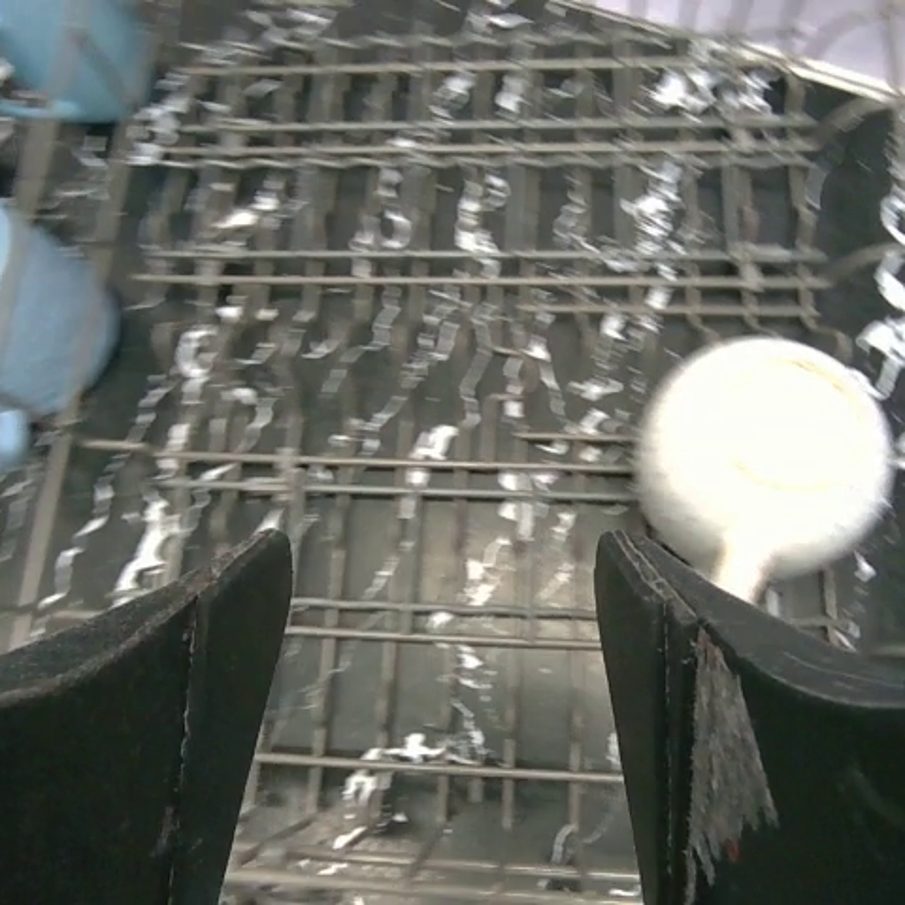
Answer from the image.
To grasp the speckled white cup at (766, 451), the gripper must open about ten centimetres.
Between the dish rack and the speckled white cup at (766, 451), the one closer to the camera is the speckled white cup.
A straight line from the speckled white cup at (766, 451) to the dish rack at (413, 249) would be twenty-three centimetres long.
